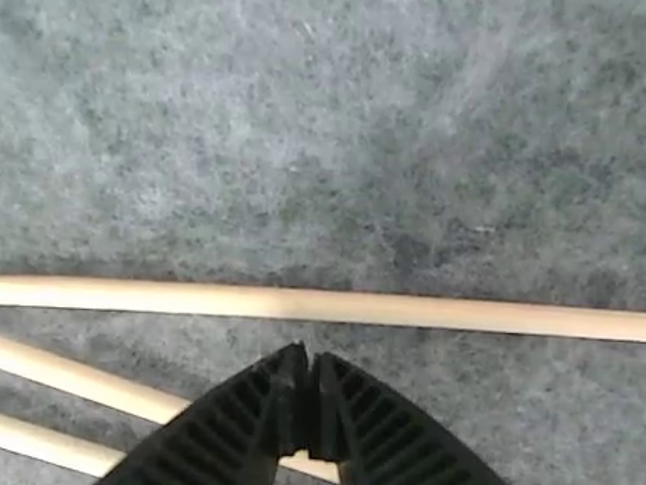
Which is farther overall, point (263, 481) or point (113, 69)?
point (113, 69)

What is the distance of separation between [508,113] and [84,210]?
79 mm

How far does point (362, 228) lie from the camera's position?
0.127 m

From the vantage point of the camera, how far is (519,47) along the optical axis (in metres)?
0.121

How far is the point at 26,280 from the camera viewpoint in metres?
0.129

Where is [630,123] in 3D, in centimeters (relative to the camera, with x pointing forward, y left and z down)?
(12.3, -5.6, -2.2)

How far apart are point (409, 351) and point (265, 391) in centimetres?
3.1

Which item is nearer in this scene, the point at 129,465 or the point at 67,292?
the point at 129,465

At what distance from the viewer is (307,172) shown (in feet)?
0.414

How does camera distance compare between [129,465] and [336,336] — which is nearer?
[129,465]

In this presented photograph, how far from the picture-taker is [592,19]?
0.120 metres

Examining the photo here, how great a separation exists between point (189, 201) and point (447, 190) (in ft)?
0.156

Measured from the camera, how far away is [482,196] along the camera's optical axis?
0.126 m

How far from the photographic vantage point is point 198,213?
0.128m

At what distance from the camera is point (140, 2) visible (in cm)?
12.2

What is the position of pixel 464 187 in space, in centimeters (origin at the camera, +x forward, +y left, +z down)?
(12.6, -2.6, -1.0)

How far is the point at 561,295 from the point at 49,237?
3.78 inches

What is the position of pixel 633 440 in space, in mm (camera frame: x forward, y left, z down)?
(134, -62, 40)

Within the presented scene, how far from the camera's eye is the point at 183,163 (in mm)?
127

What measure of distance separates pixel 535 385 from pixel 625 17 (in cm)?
7.0

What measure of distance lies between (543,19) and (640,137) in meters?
0.028
